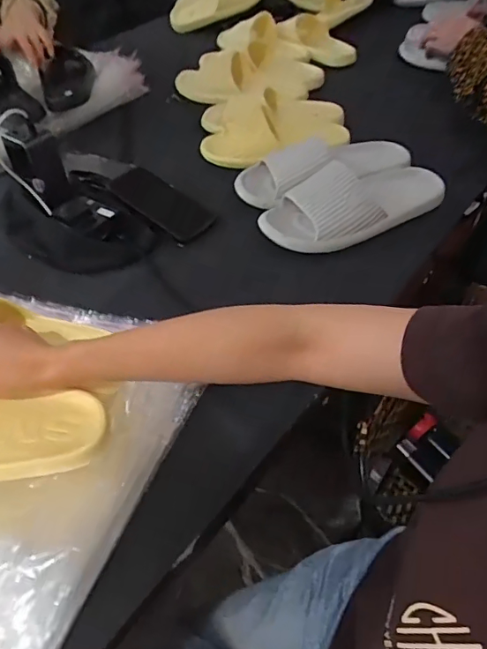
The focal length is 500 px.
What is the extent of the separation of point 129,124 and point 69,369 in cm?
64.1

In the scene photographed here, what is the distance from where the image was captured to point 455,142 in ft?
3.032

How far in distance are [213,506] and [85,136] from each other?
0.711 m

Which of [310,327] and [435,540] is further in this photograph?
[310,327]

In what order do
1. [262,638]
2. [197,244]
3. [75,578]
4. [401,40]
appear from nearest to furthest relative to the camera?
[75,578] → [262,638] → [197,244] → [401,40]

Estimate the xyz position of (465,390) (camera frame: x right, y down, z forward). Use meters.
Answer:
(0.148, 0.044, 0.331)

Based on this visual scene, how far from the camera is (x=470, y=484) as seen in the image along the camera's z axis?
1.022 feet

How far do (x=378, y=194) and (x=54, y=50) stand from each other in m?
0.677

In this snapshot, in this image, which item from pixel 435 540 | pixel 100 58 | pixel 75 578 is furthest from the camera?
pixel 100 58

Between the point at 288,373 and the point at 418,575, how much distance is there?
0.178 metres

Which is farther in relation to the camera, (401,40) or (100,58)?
(401,40)

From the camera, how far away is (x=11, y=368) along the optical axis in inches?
16.20

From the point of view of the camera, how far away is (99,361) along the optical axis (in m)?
0.426

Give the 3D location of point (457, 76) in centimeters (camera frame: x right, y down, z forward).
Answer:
(45.8, -53.1, 106.2)

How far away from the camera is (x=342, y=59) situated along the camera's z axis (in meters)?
1.170

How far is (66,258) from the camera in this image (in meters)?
0.688

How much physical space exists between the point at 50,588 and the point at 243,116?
78.5cm

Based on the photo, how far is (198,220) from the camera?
728mm

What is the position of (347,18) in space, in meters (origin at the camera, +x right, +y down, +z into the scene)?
(0.294, -0.871, 1.410)

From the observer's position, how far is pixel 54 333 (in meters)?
0.511

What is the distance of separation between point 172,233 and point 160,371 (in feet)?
1.044

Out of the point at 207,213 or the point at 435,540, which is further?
the point at 207,213

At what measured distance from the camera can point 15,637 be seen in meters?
0.371
